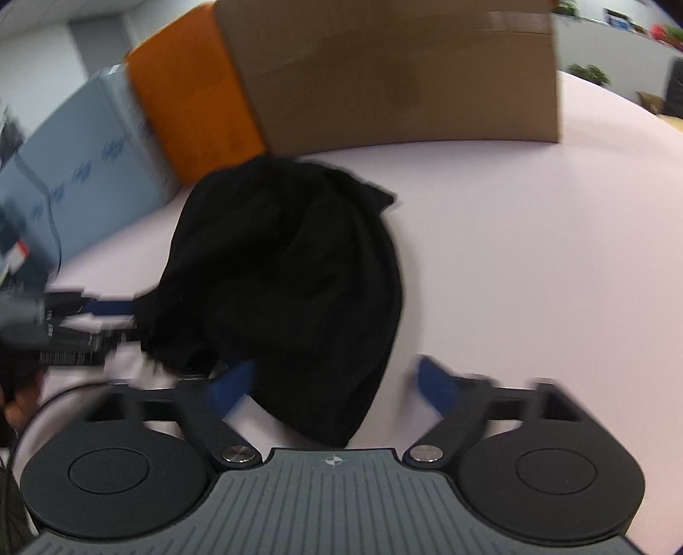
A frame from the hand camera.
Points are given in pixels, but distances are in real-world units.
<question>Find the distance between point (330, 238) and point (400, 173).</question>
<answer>Roughly 211 mm.</answer>
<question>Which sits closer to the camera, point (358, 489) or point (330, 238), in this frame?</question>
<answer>That would be point (358, 489).</answer>
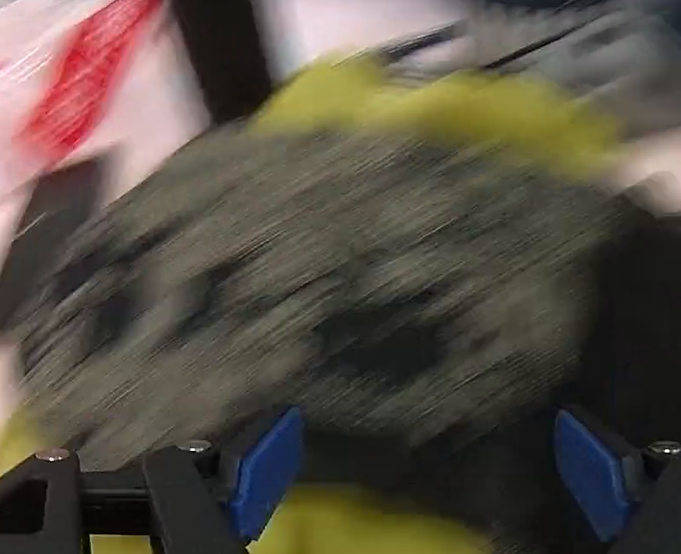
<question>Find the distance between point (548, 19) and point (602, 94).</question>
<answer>Roughly 73 mm.</answer>
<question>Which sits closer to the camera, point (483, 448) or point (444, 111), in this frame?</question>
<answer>That would be point (483, 448).</answer>
